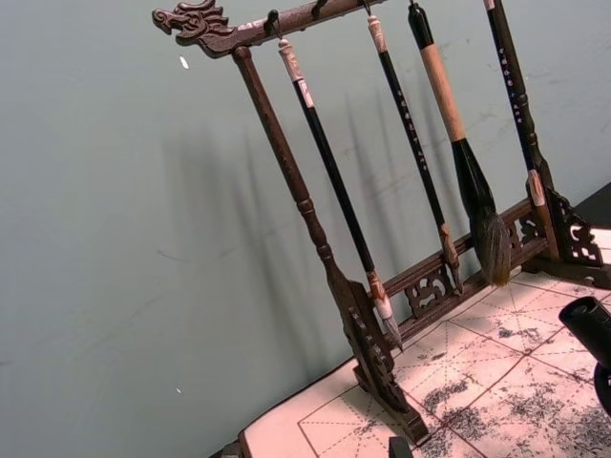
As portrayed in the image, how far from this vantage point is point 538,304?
411mm

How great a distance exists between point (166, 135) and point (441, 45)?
0.382 m

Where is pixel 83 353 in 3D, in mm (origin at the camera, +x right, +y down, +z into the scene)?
(-237, 138, 396)

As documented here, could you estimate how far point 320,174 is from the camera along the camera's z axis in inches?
18.44

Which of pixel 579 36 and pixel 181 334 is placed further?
pixel 579 36

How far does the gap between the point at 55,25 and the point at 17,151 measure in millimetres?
129

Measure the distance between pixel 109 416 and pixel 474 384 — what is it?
1.282 feet

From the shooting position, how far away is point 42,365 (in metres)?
0.383

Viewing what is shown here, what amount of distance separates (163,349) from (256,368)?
120 millimetres

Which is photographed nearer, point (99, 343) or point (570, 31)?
point (99, 343)

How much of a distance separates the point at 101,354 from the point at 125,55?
0.319 meters

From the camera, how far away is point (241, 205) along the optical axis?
44.5 centimetres

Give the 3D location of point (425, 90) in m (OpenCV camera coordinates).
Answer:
(0.160, -0.181, 0.509)

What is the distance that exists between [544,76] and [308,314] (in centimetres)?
52.2

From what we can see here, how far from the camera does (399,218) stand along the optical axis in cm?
53.2

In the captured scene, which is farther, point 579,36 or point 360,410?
point 579,36

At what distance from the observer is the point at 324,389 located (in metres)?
0.447

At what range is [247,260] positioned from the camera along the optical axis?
0.455 m

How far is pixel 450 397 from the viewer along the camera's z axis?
1.189 feet

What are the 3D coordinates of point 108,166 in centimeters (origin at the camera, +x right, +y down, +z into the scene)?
(-21.1, -6.0, 39.7)

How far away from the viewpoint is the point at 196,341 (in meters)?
0.440
